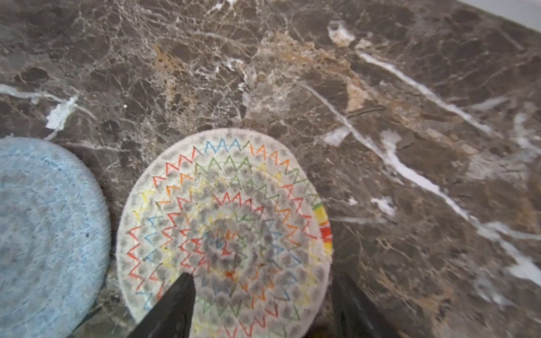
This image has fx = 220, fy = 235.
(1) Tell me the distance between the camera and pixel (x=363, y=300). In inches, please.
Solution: 3.0 inches
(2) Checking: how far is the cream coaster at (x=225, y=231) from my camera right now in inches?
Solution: 4.3 inches
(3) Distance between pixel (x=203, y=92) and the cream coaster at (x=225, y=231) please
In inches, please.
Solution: 2.8 inches
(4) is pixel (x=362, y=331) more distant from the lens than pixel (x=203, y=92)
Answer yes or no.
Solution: no
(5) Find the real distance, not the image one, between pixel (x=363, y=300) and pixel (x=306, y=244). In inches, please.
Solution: 1.4 inches
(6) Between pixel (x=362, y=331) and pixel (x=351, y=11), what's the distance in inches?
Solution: 5.8 inches
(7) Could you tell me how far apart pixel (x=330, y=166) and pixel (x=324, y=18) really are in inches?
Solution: 3.2 inches
